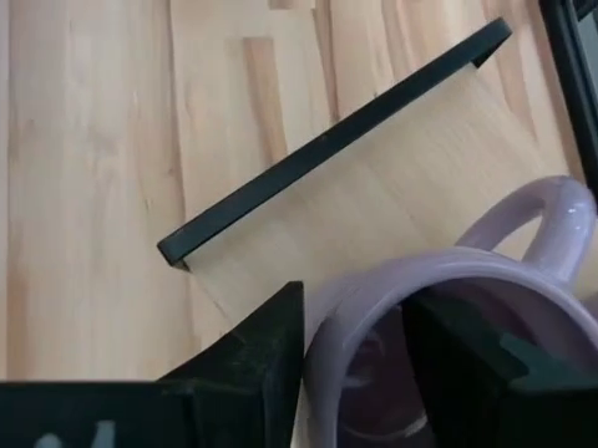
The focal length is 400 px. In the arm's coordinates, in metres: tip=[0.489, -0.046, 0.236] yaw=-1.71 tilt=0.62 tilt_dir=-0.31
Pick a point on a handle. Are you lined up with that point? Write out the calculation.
Handle: pixel (553, 198)
Where the gripper would land, going straight down: (358, 295)
Offset right in the image ≈ 0.060 m
Offset up in the image ≈ 0.030 m
Image right, in the arm's axes = (cos(yaw), sin(yaw)) = (cos(-1.71), sin(-1.71)) = (-0.139, -0.990)
Image up, in the arm's axes = (-sin(yaw), cos(yaw)) = (0.990, -0.139)
Move = offset right × image right + offset up × image up = 0.060 × (-0.139, -0.990) + 0.030 × (0.990, -0.139) = (0.021, -0.064) m
New position = tip + move = (0.489, -0.046) + (0.021, -0.064) = (0.510, -0.110) m
Distance to move = √(0.021² + (-0.064)²) = 0.067 m
Lined up (within 0.02 m)? 0.067 ≥ 0.02, so no
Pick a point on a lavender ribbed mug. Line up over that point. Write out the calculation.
Lavender ribbed mug: pixel (365, 403)
Where the gripper would land, going straight down: (358, 295)
Offset right in the image ≈ 0.006 m
Offset up in the image ≈ -0.031 m
Image right, in the arm's axes = (cos(yaw), sin(yaw)) = (cos(-1.71), sin(-1.71)) = (-0.139, -0.990)
Image up, in the arm's axes = (-sin(yaw), cos(yaw)) = (0.990, -0.139)
Move = offset right × image right + offset up × image up = 0.006 × (-0.139, -0.990) + (-0.031) × (0.990, -0.139) = (-0.032, -0.002) m
New position = tip + move = (0.489, -0.046) + (-0.032, -0.002) = (0.457, -0.048) m
Distance to move = √((-0.032)² + (-0.002)²) = 0.032 m
Lined up already (within 0.02 m)? 0.032 ≥ 0.02, so no
